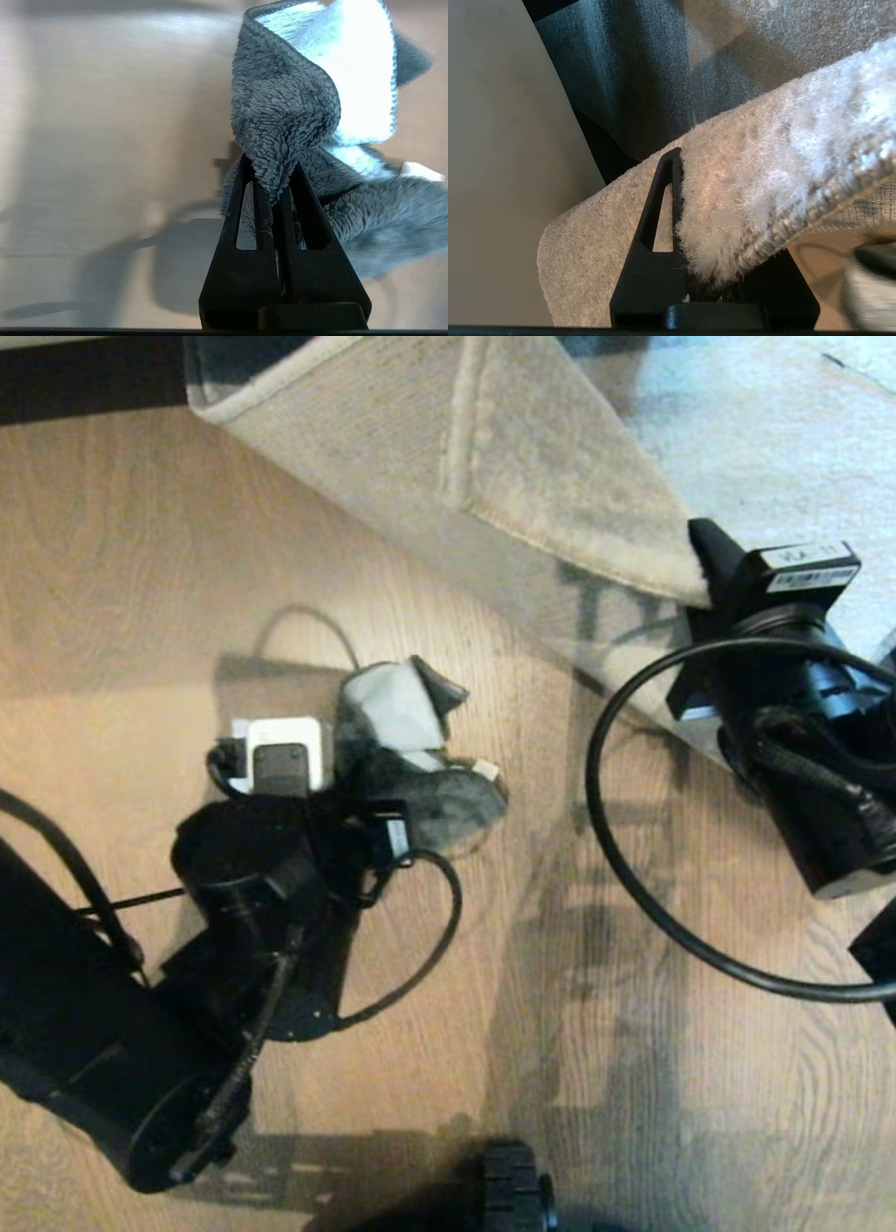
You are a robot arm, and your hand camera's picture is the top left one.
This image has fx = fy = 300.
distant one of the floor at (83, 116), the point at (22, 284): the point at (22, 284)
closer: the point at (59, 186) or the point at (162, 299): the point at (59, 186)
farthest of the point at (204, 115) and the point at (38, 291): the point at (38, 291)
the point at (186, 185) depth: 20.8 centimetres
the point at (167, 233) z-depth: 22.4 centimetres
